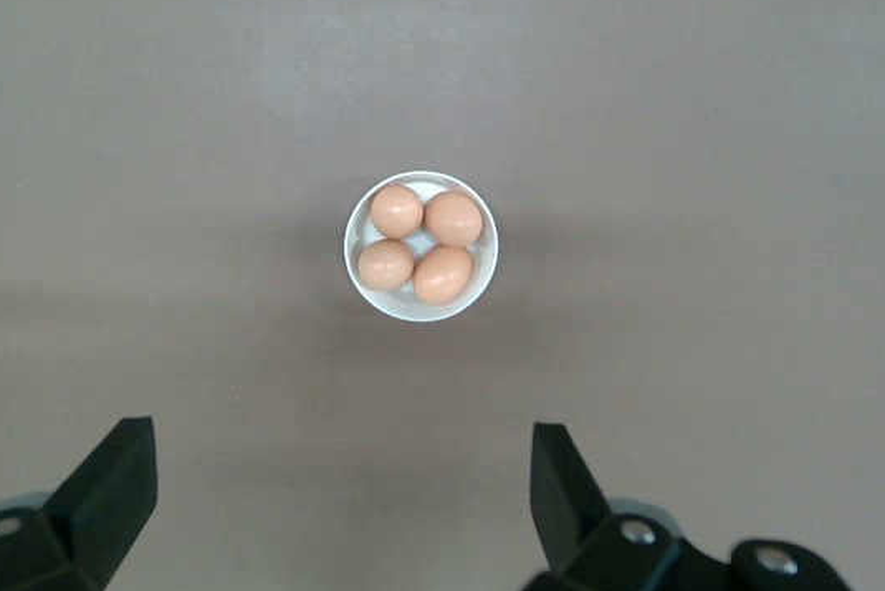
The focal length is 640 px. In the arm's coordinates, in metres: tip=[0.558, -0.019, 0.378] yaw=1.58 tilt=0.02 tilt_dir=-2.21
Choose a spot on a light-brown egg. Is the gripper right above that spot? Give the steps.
Light-brown egg: at (384, 262)
Spot straight below the gripper: (380, 234)
Offset right in the picture ≈ 0.003 m
Offset up in the picture ≈ -0.021 m
Picture right, in the arm's axes = (cos(yaw), sin(yaw)) = (cos(1.58), sin(1.58)) = (-0.009, 1.000)
Picture up, in the arm's axes = (-sin(yaw), cos(yaw)) = (-1.000, -0.009)
Move = offset right × picture right + offset up × picture up = 0.003 × (-0.009, 1.000) + (-0.021) × (-1.000, -0.009) = (0.021, 0.003) m
Goal = tip + move = (0.558, -0.019) + (0.021, 0.003) = (0.579, -0.016) m
Length of the move = √(0.021² + 0.003²) = 0.021 m
Lined up (within 0.02 m)? 0.021 ≥ 0.02, so no
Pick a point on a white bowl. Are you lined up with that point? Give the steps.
White bowl: at (399, 303)
Spot straight below the gripper: (380, 234)
Offset right in the picture ≈ 0.014 m
Offset up in the picture ≈ -0.057 m
Picture right, in the arm's axes = (cos(yaw), sin(yaw)) = (cos(1.58), sin(1.58)) = (-0.009, 1.000)
Picture up, in the arm's axes = (-sin(yaw), cos(yaw)) = (-1.000, -0.009)
Move = offset right × picture right + offset up × picture up = 0.014 × (-0.009, 1.000) + (-0.057) × (-1.000, -0.009) = (0.057, 0.015) m
Goal = tip + move = (0.558, -0.019) + (0.057, 0.015) = (0.615, -0.004) m
Length of the move = √(0.057² + 0.015²) = 0.059 m
Lined up (within 0.02 m)? 0.059 ≥ 0.02, so no
